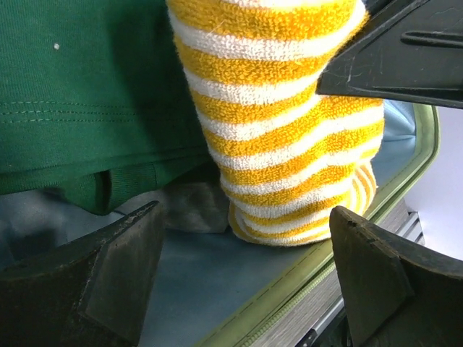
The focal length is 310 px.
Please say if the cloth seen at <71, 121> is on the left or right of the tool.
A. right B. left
B. left
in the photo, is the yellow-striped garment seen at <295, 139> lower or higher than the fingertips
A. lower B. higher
B. higher
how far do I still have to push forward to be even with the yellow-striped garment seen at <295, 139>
7 mm.
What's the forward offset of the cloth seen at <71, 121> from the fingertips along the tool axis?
9 mm.
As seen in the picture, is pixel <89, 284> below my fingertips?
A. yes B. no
A. yes
